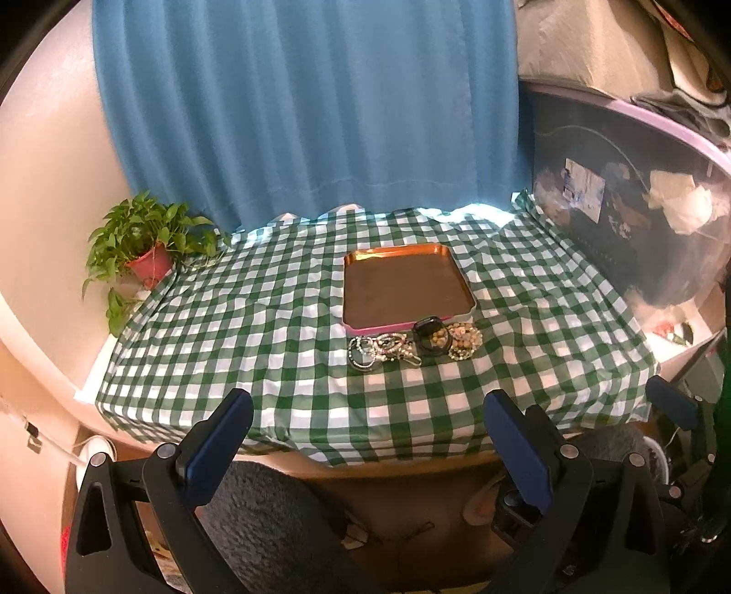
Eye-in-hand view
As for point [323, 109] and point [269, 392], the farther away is point [323, 109].
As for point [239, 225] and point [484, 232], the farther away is point [239, 225].
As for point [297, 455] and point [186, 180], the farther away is point [186, 180].
